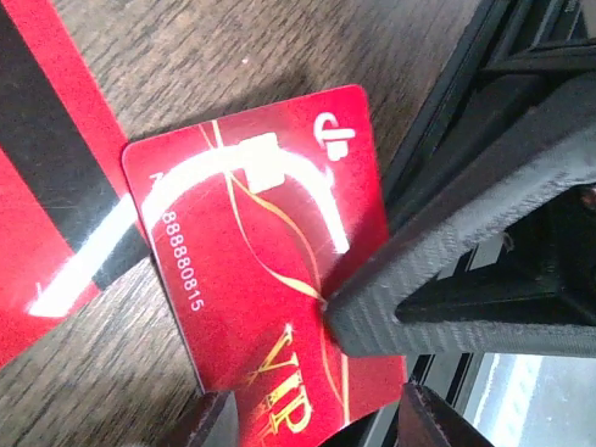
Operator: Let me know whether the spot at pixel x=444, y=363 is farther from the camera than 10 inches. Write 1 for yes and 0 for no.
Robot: 0
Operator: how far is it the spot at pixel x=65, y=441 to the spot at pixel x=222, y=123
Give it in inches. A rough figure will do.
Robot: Roughly 2 inches in a straight line.
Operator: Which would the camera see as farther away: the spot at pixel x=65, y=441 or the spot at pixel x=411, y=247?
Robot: The spot at pixel x=411, y=247.
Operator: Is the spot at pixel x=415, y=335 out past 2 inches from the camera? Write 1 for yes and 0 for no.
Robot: 1
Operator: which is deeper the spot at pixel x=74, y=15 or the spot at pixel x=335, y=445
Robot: The spot at pixel x=335, y=445, by depth.
